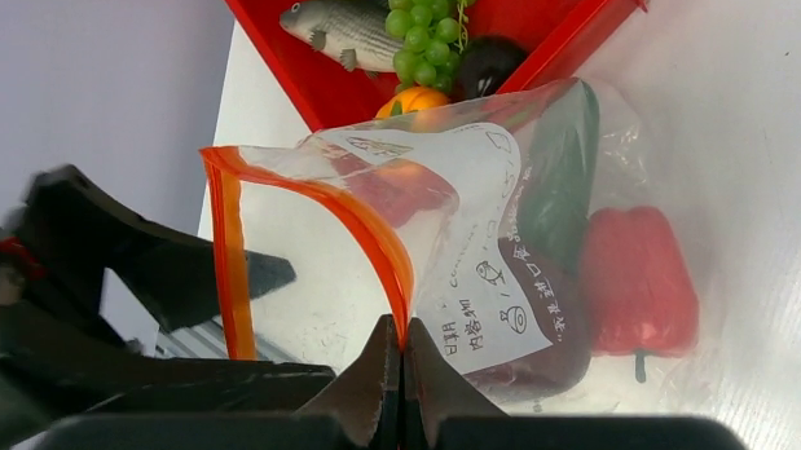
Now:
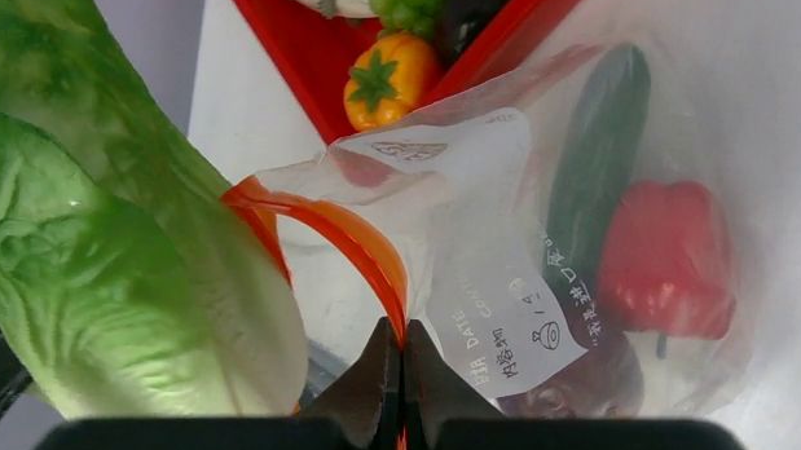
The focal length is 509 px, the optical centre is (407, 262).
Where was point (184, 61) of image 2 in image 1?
[203, 104]
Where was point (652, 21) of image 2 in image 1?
[653, 82]
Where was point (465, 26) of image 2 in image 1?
[482, 82]
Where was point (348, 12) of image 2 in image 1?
[367, 65]
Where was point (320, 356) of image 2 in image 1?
hidden
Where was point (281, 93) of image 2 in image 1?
[299, 137]
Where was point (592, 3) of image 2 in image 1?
[597, 64]
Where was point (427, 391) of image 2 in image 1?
on the gripper
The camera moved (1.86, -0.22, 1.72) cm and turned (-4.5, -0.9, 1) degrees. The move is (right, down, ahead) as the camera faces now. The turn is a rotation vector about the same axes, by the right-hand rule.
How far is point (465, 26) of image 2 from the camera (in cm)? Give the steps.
Match in image 1: (482, 82)
Lens distortion: small
Corrected for the turn = (482, 82) rotated by (4.5, 0.9, -1) degrees = (489, 34)
Parallax in x = 489 - 465 = 24 px
Pixels from centre = 489 - 407 = 82 px
Depth = (focal length × move right - pixels from centre × move ahead) / parallax = (509 × 1.86 - 82 × 1.72) / 24 = (946.74 - 141.04) / 24 = 805.7 / 24 = 33.6 cm
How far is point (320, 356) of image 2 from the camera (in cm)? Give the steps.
Match in image 1: hidden, so can't triangulate
Depth ≈ 52.6 cm
